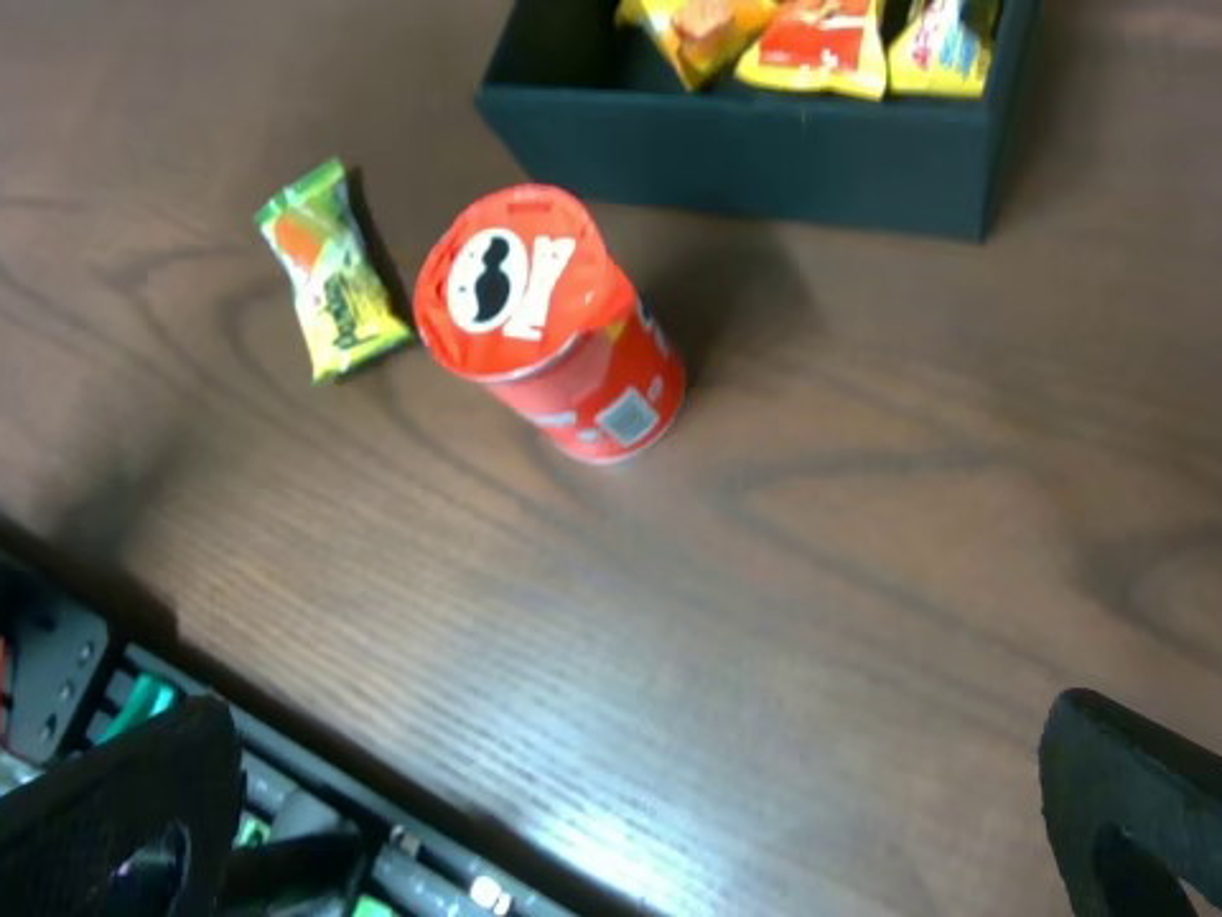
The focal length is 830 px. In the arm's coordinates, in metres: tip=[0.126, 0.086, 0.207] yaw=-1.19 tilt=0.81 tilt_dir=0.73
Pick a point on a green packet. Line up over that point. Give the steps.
Green packet: at (357, 329)
Going straight down, the gripper lands at: (838, 741)
Offset right in the picture ≈ -0.211 m
Offset up in the picture ≈ 0.185 m
Picture right, in the arm's axes = (cos(yaw), sin(yaw)) = (cos(-1.19), sin(-1.19)) = (0.372, -0.928)
Picture up, in the arm's axes = (-sin(yaw), cos(yaw)) = (0.928, 0.372)
Move = offset right × picture right + offset up × picture up = -0.211 × (0.372, -0.928) + 0.185 × (0.928, 0.372) = (0.093, 0.265) m
Target = tip + move = (0.126, 0.086) + (0.093, 0.265) = (0.219, 0.351) m
Distance to move = √(0.093² + 0.265²) = 0.281 m
Lined up before moving (within 0.02 m)? 0.281 ≥ 0.02, so no
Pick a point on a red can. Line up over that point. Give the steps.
Red can: at (538, 327)
Going straight down, the gripper lands at: (838, 741)
Offset right in the picture ≈ -0.076 m
Offset up in the picture ≈ 0.126 m
Picture right, in the arm's axes = (cos(yaw), sin(yaw)) = (cos(-1.19), sin(-1.19)) = (0.372, -0.928)
Picture up, in the arm's axes = (-sin(yaw), cos(yaw)) = (0.928, 0.372)
Move = offset right × picture right + offset up × picture up = -0.076 × (0.372, -0.928) + 0.126 × (0.928, 0.372) = (0.089, 0.117) m
Target = tip + move = (0.126, 0.086) + (0.089, 0.117) = (0.215, 0.203) m
Distance to move = √(0.089² + 0.117²) = 0.147 m
Lined up before moving (within 0.02 m)? 0.147 ≥ 0.02, so no
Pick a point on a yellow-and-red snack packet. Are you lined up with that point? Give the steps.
Yellow-and-red snack packet: at (821, 49)
Going straight down, the gripper lands at: (838, 741)
Offset right in the picture ≈ 0.015 m, after correcting for the viewing angle (in raw pixels, the point is left of the landing spot)
Offset up in the picture ≈ 0.275 m
Picture right, in the arm's axes = (cos(yaw), sin(yaw)) = (cos(-1.19), sin(-1.19)) = (0.372, -0.928)
Picture up, in the arm's axes = (-sin(yaw), cos(yaw)) = (0.928, 0.372)
Move = offset right × picture right + offset up × picture up = 0.015 × (0.372, -0.928) + 0.275 × (0.928, 0.372) = (0.261, 0.088) m
Target = tip + move = (0.126, 0.086) + (0.261, 0.088) = (0.387, 0.174) m
Distance to move = √(0.261² + 0.088²) = 0.275 m
Lined up (within 0.02 m)? 0.275 ≥ 0.02, so no
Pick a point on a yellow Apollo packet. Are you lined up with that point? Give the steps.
Yellow Apollo packet: at (945, 47)
Going straight down, the gripper lands at: (838, 741)
Offset right in the picture ≈ 0.063 m
Offset up in the picture ≈ 0.260 m
Picture right, in the arm's axes = (cos(yaw), sin(yaw)) = (cos(-1.19), sin(-1.19)) = (0.372, -0.928)
Picture up, in the arm's axes = (-sin(yaw), cos(yaw)) = (0.928, 0.372)
Move = offset right × picture right + offset up × picture up = 0.063 × (0.372, -0.928) + 0.260 × (0.928, 0.372) = (0.265, 0.038) m
Target = tip + move = (0.126, 0.086) + (0.265, 0.038) = (0.391, 0.124) m
Distance to move = √(0.265² + 0.038²) = 0.268 m
Lined up (within 0.02 m)? 0.268 ≥ 0.02, so no
